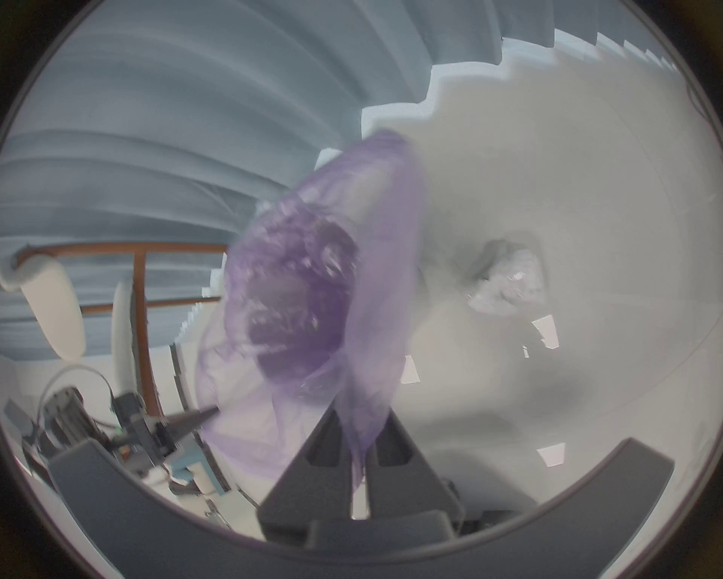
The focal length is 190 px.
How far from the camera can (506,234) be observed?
0.904ft

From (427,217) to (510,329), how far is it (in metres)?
0.252

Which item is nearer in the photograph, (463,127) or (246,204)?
(463,127)

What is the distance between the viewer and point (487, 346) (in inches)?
11.76

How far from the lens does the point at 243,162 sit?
346mm

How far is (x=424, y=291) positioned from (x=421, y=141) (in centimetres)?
31.8

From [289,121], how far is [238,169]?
0.512 feet

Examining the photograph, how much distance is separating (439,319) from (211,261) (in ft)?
2.942

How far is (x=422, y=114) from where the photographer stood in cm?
33.2

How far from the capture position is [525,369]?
0.261 meters

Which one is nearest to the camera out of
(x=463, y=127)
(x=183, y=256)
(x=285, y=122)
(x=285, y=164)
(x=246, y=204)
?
(x=463, y=127)

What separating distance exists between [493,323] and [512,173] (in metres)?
0.269

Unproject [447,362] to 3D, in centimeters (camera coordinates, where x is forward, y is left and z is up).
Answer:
(33.7, -16.6, -13.5)

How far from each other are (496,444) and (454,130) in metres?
0.639

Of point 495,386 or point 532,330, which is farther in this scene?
point 495,386

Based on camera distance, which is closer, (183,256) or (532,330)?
(532,330)

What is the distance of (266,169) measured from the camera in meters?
0.392

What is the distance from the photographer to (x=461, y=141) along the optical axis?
0.980 ft

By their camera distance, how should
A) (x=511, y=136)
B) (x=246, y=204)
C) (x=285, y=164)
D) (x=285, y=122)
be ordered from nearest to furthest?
(x=511, y=136) → (x=285, y=122) → (x=285, y=164) → (x=246, y=204)

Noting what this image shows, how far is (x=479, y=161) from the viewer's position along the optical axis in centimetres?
28.6

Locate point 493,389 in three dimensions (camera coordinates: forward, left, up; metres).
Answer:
(0.289, -0.245, -0.182)

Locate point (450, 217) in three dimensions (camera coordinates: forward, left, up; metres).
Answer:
(0.326, -0.166, 0.133)

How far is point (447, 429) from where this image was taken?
33.2 centimetres
